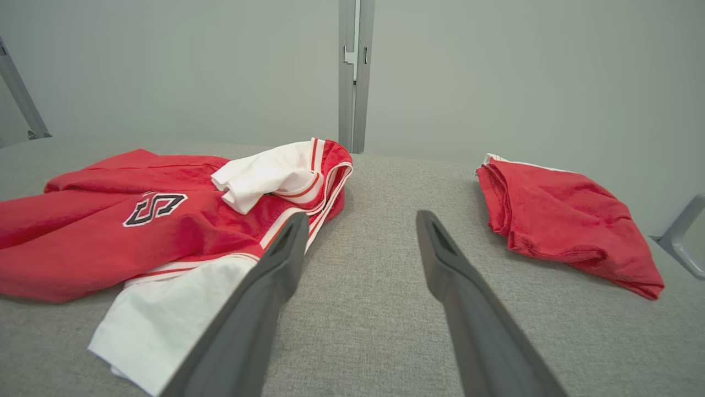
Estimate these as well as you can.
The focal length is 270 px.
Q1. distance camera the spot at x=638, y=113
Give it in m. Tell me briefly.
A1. The depth is 0.614 m.

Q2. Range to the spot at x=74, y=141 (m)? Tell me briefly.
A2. That's 0.473 m.

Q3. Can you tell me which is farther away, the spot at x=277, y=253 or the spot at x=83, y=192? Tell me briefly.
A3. That would be the spot at x=83, y=192.

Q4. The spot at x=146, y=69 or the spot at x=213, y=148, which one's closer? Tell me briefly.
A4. The spot at x=213, y=148 is nearer the lens.

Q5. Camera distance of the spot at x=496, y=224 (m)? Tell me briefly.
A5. The spot at x=496, y=224 sits about 0.268 m away.

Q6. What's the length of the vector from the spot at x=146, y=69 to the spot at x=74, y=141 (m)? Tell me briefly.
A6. roughly 0.347 m

